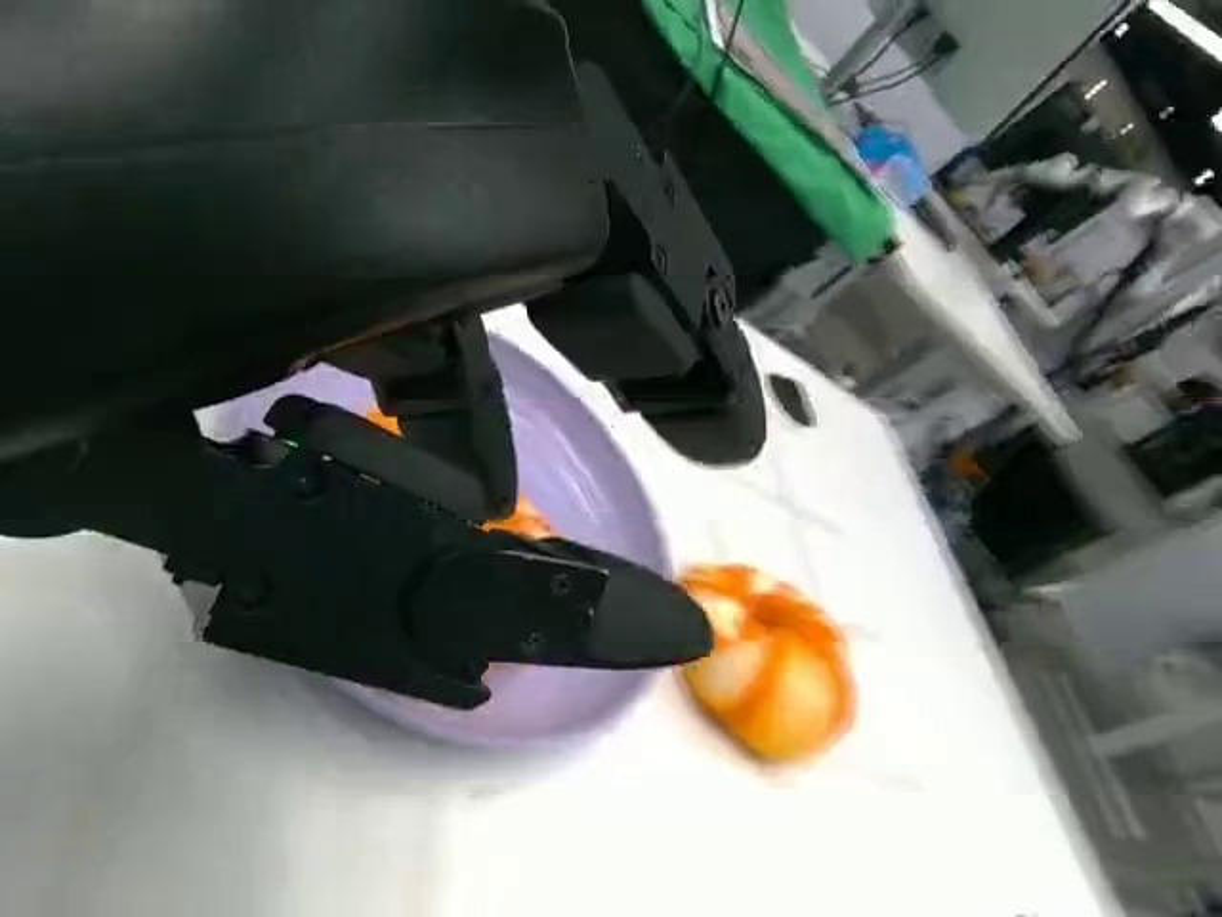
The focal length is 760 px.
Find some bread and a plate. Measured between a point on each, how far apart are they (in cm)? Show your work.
Bread: at (776, 665), depth ≈ 34.1 cm
Plate: at (583, 501), depth ≈ 36.9 cm
Offset across the image ≈ 11.5 cm
Depth offset = 36.9 - 34.1 = 2.8 cm
Total distance = √(offset across the image² + depth offset²) = √(11.5² + 2.8²) = 11.8 cm
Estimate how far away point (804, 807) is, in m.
0.367
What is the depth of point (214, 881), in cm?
19.2
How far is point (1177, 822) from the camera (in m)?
2.723
